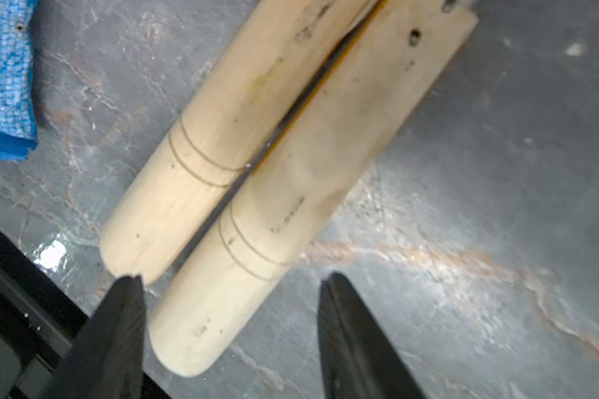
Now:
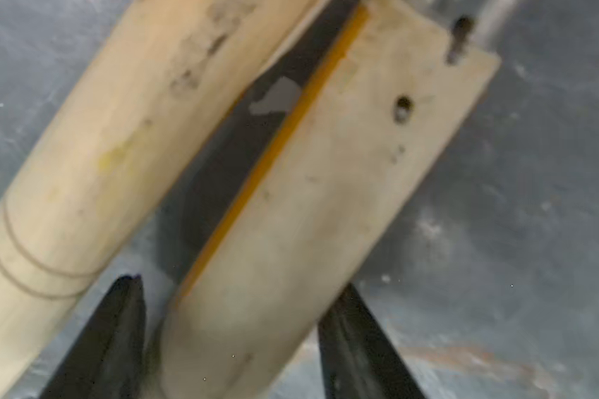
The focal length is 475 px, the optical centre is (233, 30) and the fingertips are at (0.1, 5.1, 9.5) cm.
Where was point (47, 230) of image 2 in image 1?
[213, 134]
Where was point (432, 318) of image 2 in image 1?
[449, 228]
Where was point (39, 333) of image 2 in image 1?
[199, 211]
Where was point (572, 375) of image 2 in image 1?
[554, 278]
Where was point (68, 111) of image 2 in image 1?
[230, 52]
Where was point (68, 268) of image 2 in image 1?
[223, 162]
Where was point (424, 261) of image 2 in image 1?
[443, 183]
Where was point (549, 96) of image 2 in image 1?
[527, 61]
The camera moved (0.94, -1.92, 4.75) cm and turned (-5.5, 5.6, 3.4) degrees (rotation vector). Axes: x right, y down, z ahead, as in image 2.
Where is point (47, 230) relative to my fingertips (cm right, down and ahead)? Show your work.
Same point in image 1: (213, 134)
Lens distortion: small
With the camera's turn undone = (213, 134) rotated by (5.5, -5.6, -3.4) degrees = (172, 90)
Parallax in y = 90 - 230 = -140 px
Pixels from centre = 90 - 30 = 60 px
Depth = (focal length * move down - pixels from centre * move ahead) / parallax = (475 * (-1.92) - 60 * 4.75) / (-140) = (-912 - 285) / (-140) = -1197 / (-140) = 8.6 cm
Right of the camera ≈ -3.3 cm
Down from the camera ≈ 3.4 cm
Offset = (right, down, depth) - fingertips = (-3.3, 3.4, 8.6) - (0.1, 5.1, 9.5) = (-3.4, -1.7, -0.9) cm
If I closed now, would that point be between the fingertips? no
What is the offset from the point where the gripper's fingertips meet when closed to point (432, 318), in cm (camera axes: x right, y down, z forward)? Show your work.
Same point in image 1: (449, 228)
Lens distortion: small
With the camera's turn undone = (449, 228) rotated by (5.5, -5.6, -3.4) degrees = (398, 159)
Parallax in y = 159 - 318 = -159 px
Pixels from centre = 159 - 30 = 129 px
Depth = (focal length * move down - pixels from centre * move ahead) / parallax = (475 * (-1.92) - 129 * 4.75) / (-159) = (-912 - 612.75) / (-159) = -1524.75 / (-159) = 9.6 cm
Right of the camera ≈ 4.0 cm
Down from the camera ≈ 5.4 cm
Offset = (right, down, depth) - fingertips = (4.0, 5.4, 9.6) - (0.1, 5.1, 9.5) = (3.9, 0.3, 0.1) cm
If I closed now, would that point be between the fingertips? maybe
